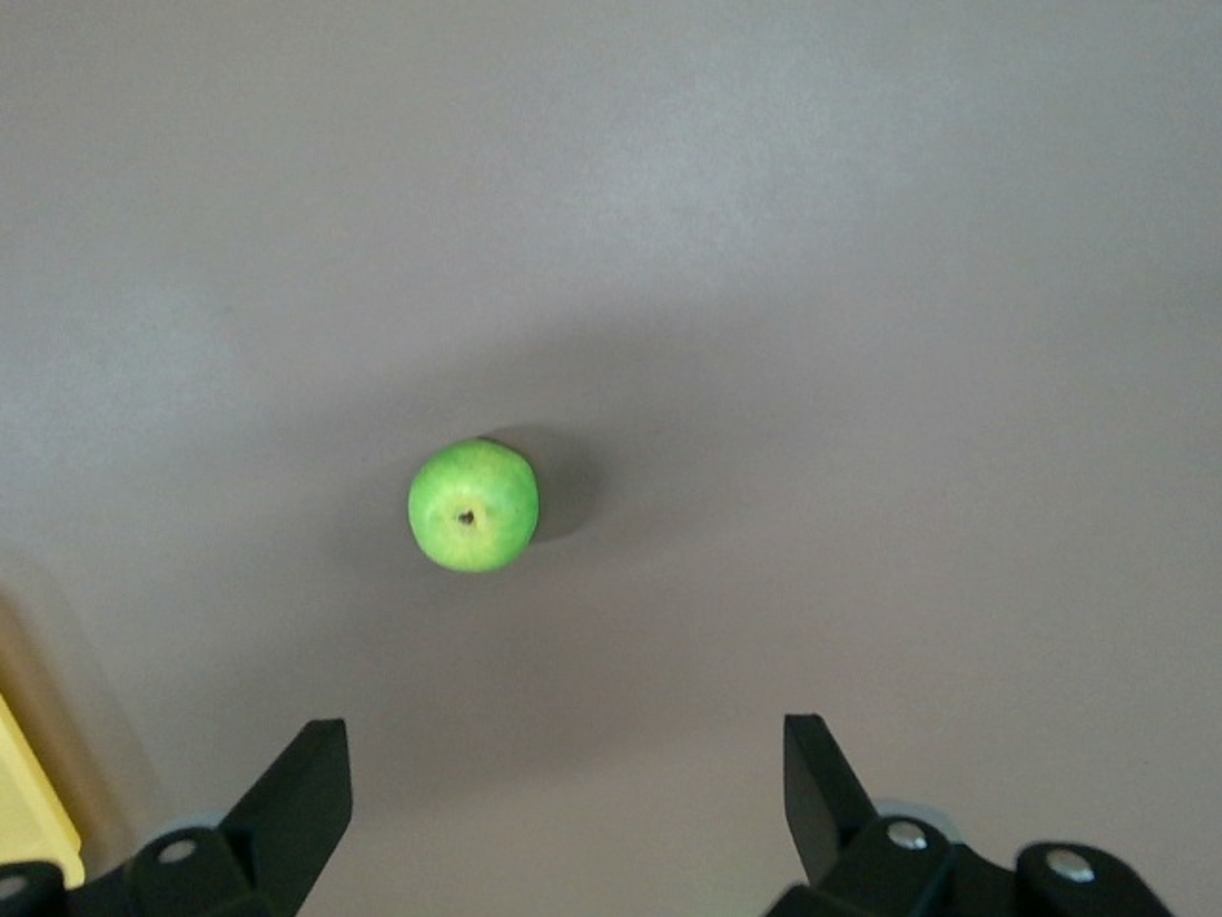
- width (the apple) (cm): 8
